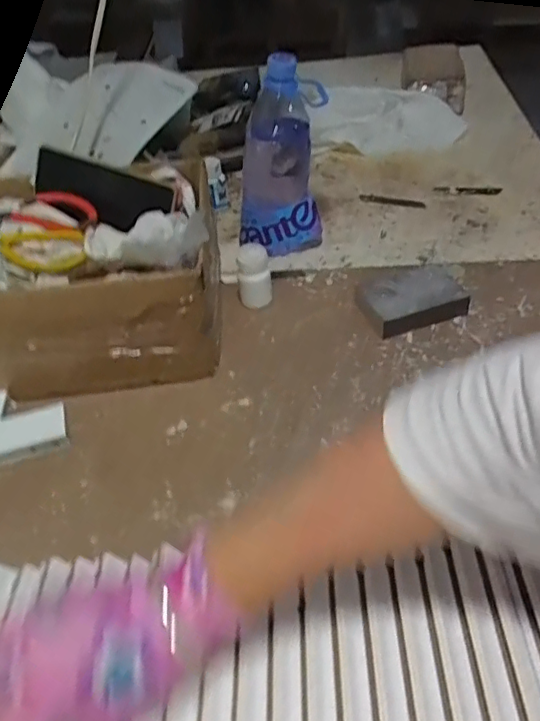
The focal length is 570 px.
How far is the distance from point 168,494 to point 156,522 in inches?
1.04

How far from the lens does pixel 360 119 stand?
1115 millimetres

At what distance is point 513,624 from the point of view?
1.126 feet

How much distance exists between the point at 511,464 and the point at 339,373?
0.294 metres

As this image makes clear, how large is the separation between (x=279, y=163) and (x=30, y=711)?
62.1 centimetres

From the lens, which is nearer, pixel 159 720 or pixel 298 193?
pixel 159 720

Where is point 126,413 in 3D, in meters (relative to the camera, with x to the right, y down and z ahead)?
(-0.139, 0.051, 0.553)

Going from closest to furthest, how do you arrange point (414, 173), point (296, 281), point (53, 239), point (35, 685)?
point (35, 685), point (53, 239), point (296, 281), point (414, 173)

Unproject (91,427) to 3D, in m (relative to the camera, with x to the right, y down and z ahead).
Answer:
(-0.167, 0.063, 0.535)

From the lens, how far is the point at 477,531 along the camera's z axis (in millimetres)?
295

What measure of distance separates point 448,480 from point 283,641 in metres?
0.154

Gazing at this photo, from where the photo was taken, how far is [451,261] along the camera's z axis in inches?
27.71

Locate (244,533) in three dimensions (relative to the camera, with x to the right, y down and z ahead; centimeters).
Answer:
(-2.0, 13.6, 44.8)

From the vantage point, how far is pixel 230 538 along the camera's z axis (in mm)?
446

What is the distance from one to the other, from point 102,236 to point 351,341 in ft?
1.000

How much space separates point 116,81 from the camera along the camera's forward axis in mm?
947

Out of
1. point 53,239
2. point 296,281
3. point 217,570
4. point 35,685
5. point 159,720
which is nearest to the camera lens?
point 35,685

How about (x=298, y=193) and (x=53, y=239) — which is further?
(x=298, y=193)

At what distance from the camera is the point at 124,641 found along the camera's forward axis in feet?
0.986

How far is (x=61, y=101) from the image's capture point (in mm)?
1004

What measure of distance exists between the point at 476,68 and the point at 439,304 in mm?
769

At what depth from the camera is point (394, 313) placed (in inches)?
23.39

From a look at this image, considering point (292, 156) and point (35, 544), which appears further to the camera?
point (292, 156)
